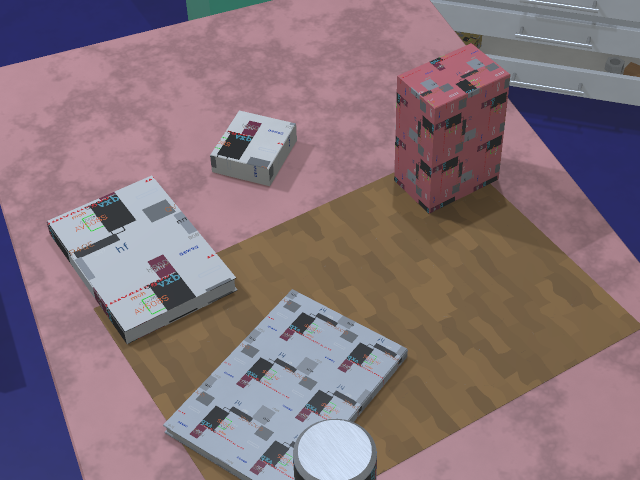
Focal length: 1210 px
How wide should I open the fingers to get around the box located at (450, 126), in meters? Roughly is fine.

0.1 m.

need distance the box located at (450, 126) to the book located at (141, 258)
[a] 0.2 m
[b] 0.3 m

b

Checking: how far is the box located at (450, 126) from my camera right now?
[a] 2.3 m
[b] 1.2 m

b

